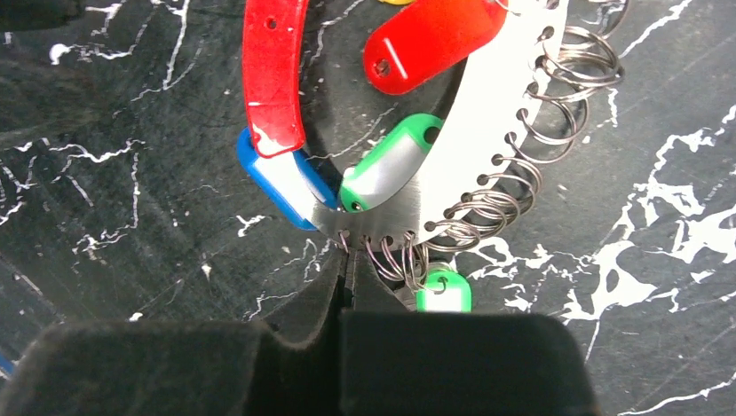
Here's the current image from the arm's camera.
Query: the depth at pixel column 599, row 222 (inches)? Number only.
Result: 5.4
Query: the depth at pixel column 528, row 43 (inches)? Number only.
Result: 4.5
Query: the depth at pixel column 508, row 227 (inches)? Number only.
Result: 5.7
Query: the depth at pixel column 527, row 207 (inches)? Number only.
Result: 5.4
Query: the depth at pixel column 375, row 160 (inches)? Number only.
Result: 5.4
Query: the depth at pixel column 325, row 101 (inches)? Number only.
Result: 5.6
